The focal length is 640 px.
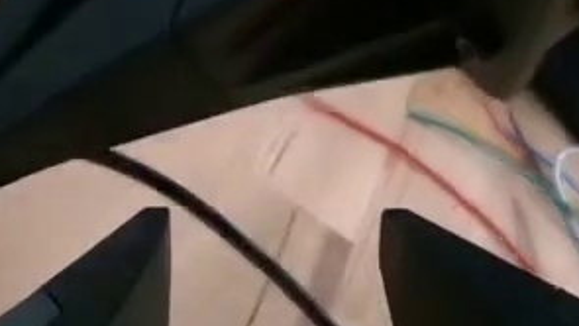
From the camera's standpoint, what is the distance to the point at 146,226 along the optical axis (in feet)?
0.30

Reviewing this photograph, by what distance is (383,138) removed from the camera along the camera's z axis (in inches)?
10.46

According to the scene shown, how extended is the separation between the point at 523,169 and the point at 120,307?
0.27 m

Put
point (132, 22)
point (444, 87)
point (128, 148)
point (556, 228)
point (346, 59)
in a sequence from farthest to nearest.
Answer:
point (444, 87) → point (556, 228) → point (128, 148) → point (346, 59) → point (132, 22)

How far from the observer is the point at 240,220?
18.6 centimetres

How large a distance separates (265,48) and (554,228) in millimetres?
235

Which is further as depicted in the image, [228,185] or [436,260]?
[228,185]

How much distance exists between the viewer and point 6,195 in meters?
0.15

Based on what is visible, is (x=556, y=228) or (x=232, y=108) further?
(x=556, y=228)

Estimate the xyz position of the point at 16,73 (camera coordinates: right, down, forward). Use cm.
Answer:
(-3.4, -1.1, 7.6)

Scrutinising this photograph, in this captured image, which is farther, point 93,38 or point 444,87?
point 444,87

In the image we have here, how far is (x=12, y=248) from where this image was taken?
13.9cm

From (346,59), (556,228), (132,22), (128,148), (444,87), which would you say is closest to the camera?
(132,22)

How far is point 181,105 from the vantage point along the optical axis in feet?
0.28

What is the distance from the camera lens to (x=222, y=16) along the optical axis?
0.07 meters

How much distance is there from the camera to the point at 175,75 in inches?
3.06

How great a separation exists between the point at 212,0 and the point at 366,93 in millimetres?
223

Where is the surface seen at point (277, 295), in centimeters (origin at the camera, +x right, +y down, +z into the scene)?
(-0.4, 3.5, 17.3)

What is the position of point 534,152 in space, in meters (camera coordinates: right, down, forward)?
(0.121, -0.006, 0.332)

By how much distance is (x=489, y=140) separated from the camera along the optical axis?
316 millimetres

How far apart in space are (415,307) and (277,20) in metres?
0.04

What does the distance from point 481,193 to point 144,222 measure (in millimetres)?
206

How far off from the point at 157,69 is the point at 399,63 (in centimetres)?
4.0
